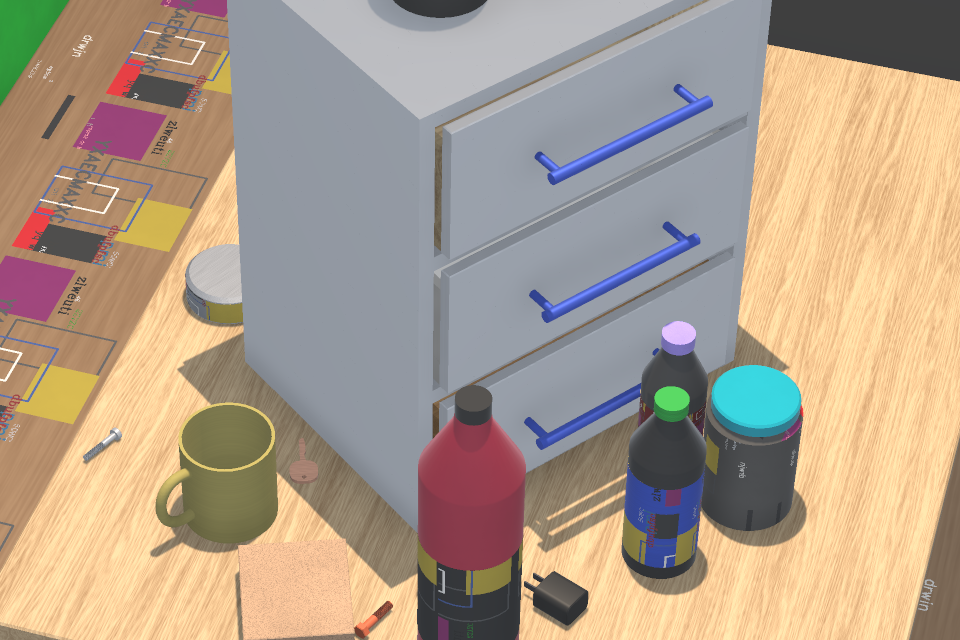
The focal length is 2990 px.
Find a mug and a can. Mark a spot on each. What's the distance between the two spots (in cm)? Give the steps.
Mug: at (224, 474), depth ≈ 261.9 cm
Can: at (216, 284), depth ≈ 287.7 cm
Difference in the image plane ≈ 17.2 cm
Depth difference = 287.7 - 261.9 = 25.8 cm
Distance = √(difference in the image plane² + depth difference²) = √(17.2² + 25.8²) = 31.0 cm
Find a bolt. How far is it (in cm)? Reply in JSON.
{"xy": [102, 444], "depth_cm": 275.6}
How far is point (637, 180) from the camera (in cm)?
257.9
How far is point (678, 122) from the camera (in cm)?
250.1
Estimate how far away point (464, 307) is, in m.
2.52
